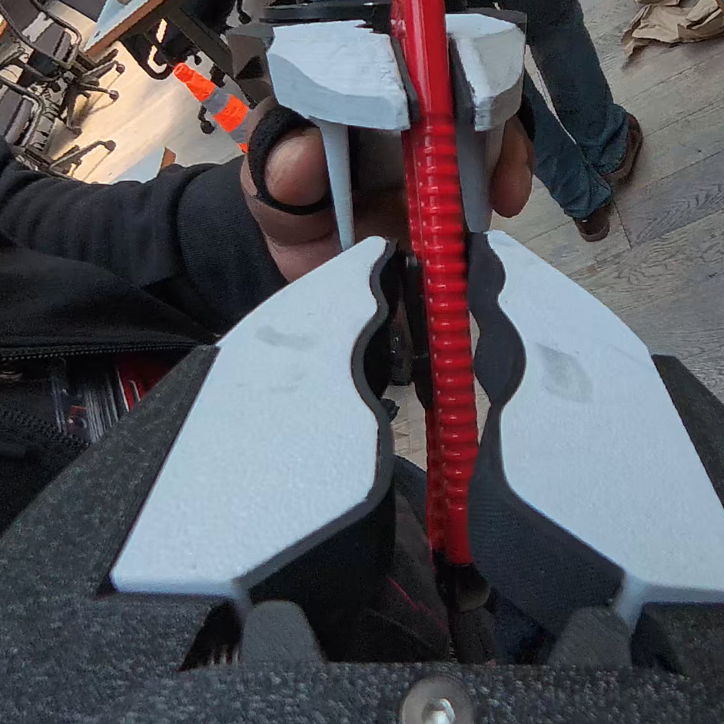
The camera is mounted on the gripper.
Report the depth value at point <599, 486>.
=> about 7.3 centimetres
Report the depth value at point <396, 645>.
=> about 33.7 centimetres
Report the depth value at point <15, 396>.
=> about 28.0 centimetres
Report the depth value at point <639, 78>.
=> about 163.5 centimetres
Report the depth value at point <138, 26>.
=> about 238.4 centimetres
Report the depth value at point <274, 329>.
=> about 10.1 centimetres
